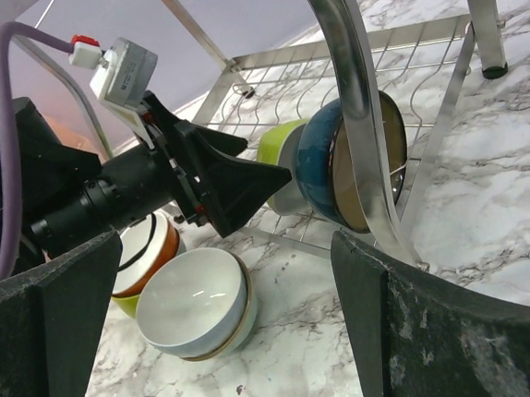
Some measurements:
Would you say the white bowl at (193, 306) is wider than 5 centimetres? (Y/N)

Y

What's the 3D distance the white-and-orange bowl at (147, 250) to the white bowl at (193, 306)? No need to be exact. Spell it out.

Nine centimetres

